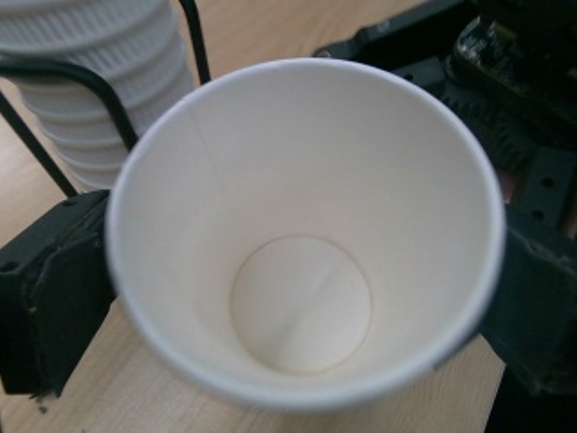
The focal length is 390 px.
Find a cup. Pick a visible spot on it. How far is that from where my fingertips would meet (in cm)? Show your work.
Where the fingertips would meet: pixel (273, 199), depth ≈ 10.8 cm
Cup: pixel (305, 231), depth ≈ 12.9 cm
Ahead = object depth − fingertip depth = 12.9 − 10.8 = 2.1 cm
Right of the fingertips ≈ 1.2 cm
Down from the fingertips ≈ 1.0 cm
Total distance = √(ahead² + right² + down²) = √(2.1² + 1.2² + 1.0²) = 2.6 cm
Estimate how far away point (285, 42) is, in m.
0.375
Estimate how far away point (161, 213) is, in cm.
9.6
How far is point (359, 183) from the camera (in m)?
0.106
